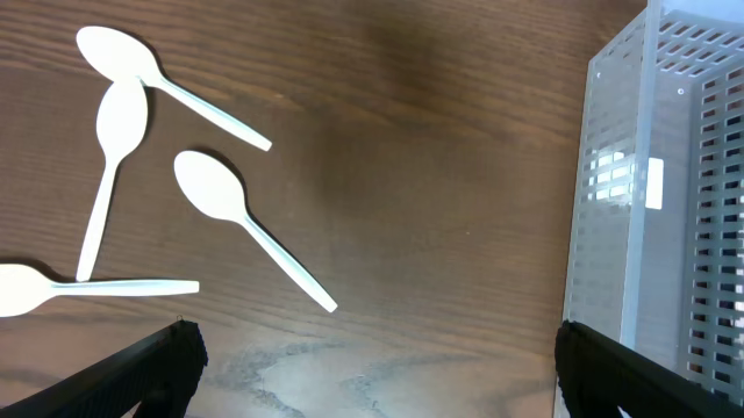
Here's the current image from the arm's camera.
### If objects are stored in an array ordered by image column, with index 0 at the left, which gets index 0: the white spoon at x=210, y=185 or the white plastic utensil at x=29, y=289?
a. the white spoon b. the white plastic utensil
b. the white plastic utensil

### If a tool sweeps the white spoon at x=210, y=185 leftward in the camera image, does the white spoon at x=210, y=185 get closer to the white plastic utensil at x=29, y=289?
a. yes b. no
a. yes

